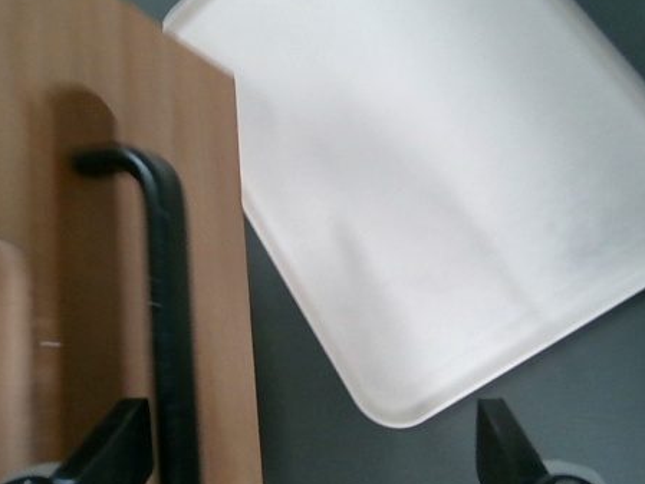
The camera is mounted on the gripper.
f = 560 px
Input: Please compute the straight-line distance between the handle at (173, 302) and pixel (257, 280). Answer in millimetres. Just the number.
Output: 291
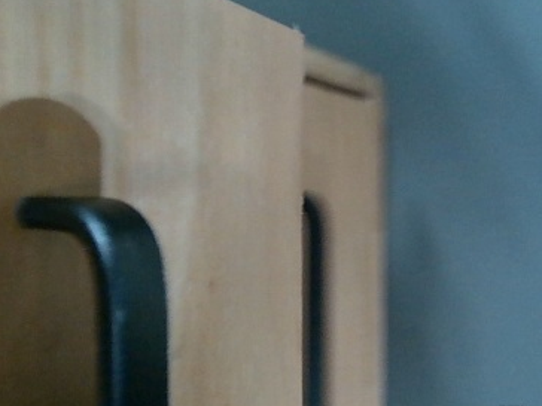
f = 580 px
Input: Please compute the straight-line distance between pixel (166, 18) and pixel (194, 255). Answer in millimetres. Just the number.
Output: 72
